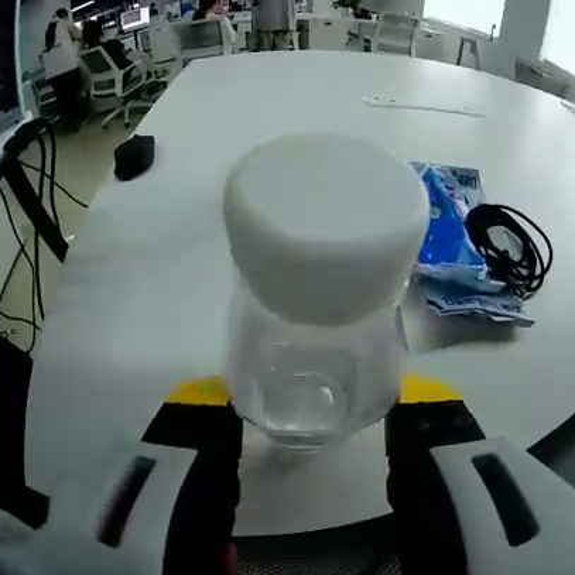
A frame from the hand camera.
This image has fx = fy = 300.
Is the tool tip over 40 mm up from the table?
Yes.
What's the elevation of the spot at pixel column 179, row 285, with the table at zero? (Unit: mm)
0 mm.
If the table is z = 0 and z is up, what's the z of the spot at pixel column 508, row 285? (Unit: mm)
22 mm.
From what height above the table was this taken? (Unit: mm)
202 mm.
